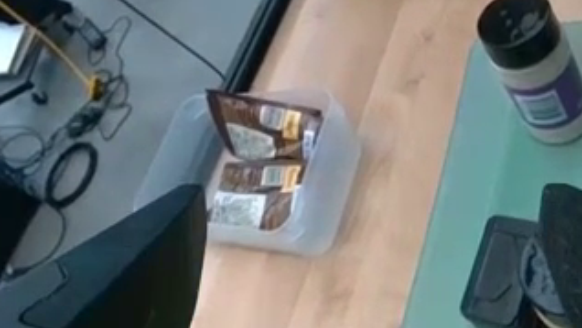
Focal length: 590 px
Query: Depth of the surface at (138, 321) from the viewer? Use a full sentence.
Result: Looking through the camera, the surface at (138, 321) is about 8 centimetres away.
Query: What depth does the camera see the surface at (473, 54) at? Use a full sentence.
Result: The z-distance from the camera to the surface at (473, 54) is 40 centimetres.
Query: Depth reading at the surface at (138, 22)? Use a full sentence.
Result: Seen from the camera, the surface at (138, 22) lies at a depth of 287 centimetres.
Query: Is the surface at (129, 57) at a shallower depth than the surface at (553, 167)?
Result: Nope
Query: dist the surface at (138, 321) to the surface at (129, 57)? Use a full sentence.
Result: Taking depth into account, the surface at (138, 321) and the surface at (129, 57) are 282 centimetres apart.
